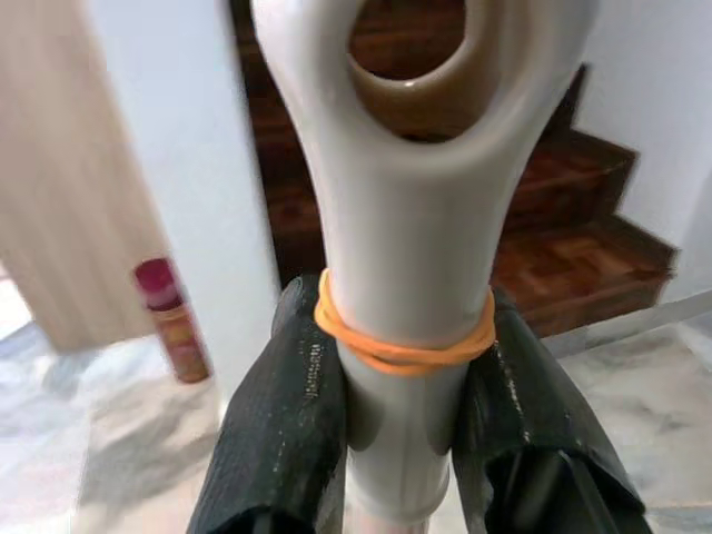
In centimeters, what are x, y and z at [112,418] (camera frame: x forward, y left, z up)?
(100.1, 54.5, -34.0)

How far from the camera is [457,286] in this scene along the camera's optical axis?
5.9 centimetres

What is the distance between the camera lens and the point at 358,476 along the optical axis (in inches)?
3.32

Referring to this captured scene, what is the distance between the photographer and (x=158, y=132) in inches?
21.67

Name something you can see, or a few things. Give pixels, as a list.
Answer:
- orange rubber band (414, 356)

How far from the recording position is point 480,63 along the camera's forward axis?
0.215ft

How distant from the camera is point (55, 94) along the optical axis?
0.860 m

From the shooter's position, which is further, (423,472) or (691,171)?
(691,171)

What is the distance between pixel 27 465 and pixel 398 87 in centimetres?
118.0

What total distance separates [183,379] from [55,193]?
0.487 metres

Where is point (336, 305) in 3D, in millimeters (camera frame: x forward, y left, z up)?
(61, 3, -5)

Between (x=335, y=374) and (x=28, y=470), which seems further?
(x=28, y=470)

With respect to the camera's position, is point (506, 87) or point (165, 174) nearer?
point (506, 87)

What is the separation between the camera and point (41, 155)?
904 millimetres

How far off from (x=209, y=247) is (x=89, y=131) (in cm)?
47.1

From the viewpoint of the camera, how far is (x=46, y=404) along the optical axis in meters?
1.046

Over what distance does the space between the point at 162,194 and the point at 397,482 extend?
591mm

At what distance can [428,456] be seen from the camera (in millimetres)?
78
